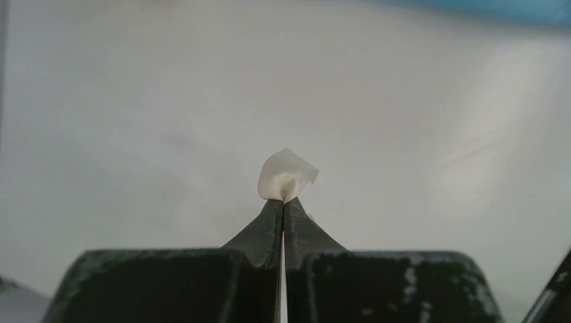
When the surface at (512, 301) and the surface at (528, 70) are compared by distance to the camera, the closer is the surface at (528, 70).
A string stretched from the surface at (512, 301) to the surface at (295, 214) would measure 35.8 centimeters.
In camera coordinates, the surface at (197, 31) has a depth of 32.5 centimeters.
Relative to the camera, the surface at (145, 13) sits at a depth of 33.2 centimeters.
